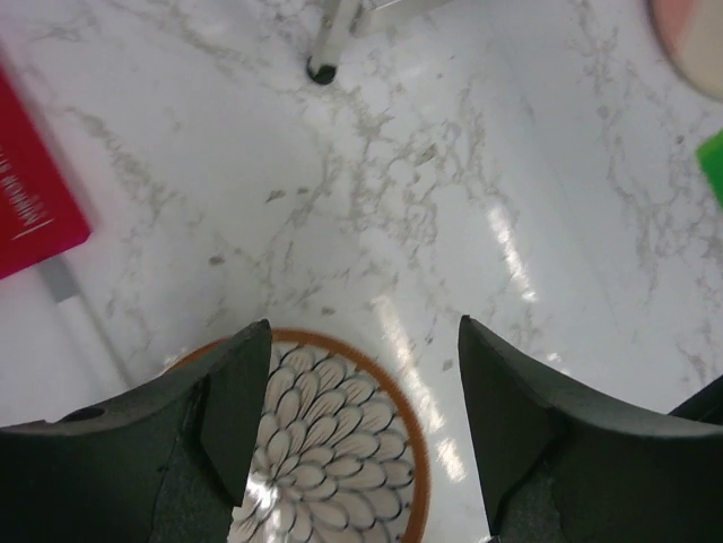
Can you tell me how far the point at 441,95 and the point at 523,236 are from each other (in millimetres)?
138

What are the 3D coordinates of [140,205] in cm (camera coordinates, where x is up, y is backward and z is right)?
(4.6, -29.6, -15.3)

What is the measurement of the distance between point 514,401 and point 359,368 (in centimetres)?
21.2

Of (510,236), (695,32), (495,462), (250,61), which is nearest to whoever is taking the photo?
(495,462)

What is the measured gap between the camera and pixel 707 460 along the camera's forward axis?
4.3cm

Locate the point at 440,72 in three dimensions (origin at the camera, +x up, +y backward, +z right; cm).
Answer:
(16.8, -37.0, 6.0)

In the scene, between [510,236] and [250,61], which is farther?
[510,236]

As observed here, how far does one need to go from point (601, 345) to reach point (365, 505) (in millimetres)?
246

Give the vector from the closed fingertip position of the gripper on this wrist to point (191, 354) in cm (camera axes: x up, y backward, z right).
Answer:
(-3.5, -14.0, -11.4)

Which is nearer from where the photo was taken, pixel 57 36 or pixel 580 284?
pixel 57 36

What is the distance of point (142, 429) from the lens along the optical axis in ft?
0.215

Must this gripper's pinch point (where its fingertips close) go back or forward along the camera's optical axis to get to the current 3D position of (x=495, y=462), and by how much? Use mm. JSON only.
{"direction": "back", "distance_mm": 45}

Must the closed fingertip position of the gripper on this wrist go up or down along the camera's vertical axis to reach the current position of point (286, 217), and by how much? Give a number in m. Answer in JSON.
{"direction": "up", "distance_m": 0.059}

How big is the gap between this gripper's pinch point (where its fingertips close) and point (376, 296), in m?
0.187

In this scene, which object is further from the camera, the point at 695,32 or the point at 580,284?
the point at 695,32

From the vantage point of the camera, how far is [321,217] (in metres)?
0.329

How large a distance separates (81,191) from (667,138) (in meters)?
0.514

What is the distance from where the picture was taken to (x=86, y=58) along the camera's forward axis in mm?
295

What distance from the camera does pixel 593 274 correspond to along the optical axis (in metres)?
0.396

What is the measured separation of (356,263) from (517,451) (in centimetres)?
25.2

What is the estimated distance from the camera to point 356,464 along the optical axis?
12.21 inches

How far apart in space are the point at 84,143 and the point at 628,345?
46.5cm

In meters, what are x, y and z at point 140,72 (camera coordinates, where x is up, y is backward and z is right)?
(0.138, -0.303, -0.157)

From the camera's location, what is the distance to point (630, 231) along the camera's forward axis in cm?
41.2

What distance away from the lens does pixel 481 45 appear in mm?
384

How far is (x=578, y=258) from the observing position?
0.393 meters

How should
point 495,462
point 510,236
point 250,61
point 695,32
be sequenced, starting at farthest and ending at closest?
point 695,32 → point 510,236 → point 250,61 → point 495,462
